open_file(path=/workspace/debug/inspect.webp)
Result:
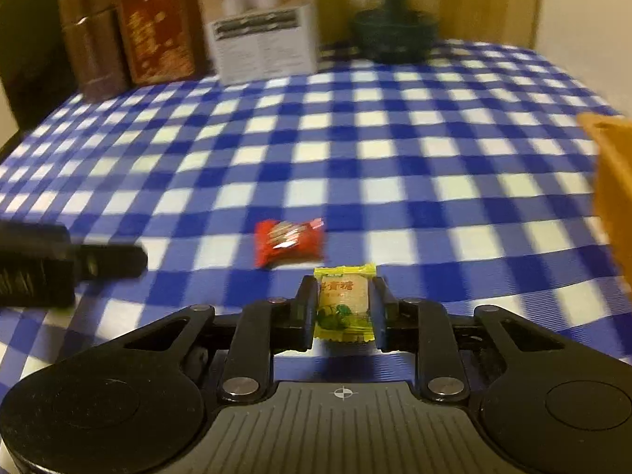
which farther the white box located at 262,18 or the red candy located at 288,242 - The white box
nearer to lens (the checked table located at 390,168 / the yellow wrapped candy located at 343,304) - The yellow wrapped candy
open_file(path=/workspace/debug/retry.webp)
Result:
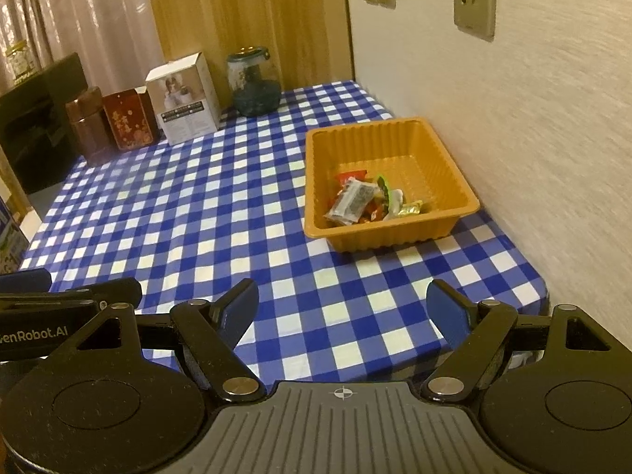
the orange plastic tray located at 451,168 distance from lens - 0.47 m
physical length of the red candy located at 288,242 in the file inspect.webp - 0.04 m
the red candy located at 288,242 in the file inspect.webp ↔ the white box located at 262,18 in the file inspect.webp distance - 0.31 m
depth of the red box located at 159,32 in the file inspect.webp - 0.40 m
